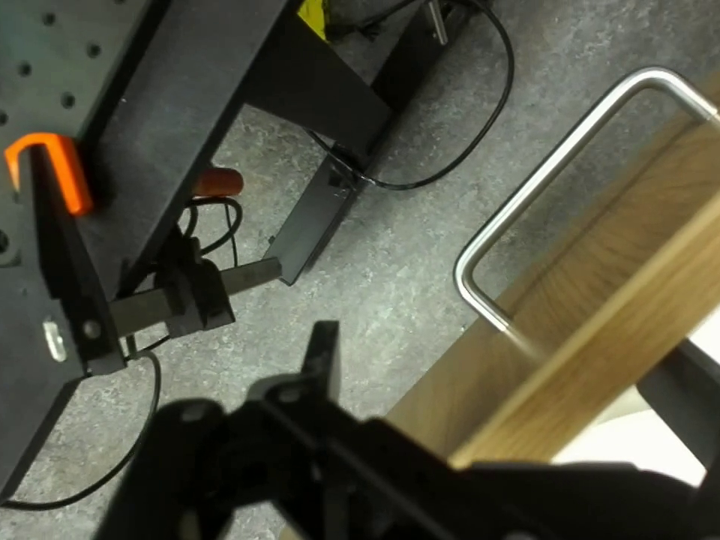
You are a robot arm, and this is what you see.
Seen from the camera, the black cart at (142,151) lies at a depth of 25.2 cm.
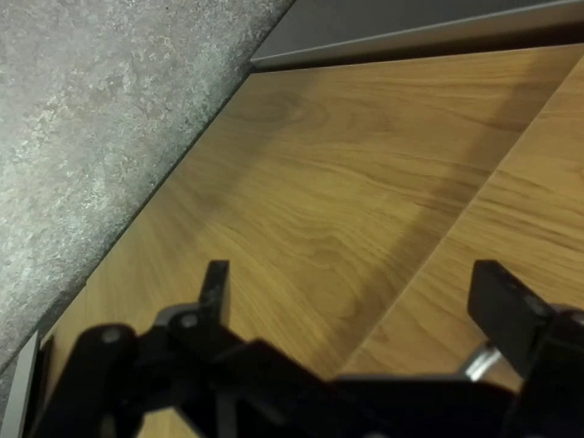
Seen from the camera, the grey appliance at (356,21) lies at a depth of 49.0 cm.
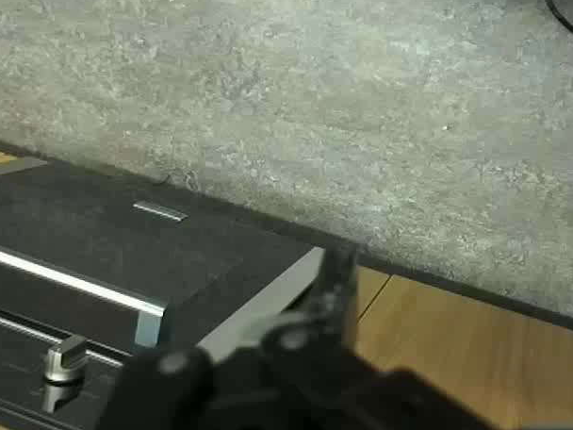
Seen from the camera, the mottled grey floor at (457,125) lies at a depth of 118.5 cm.
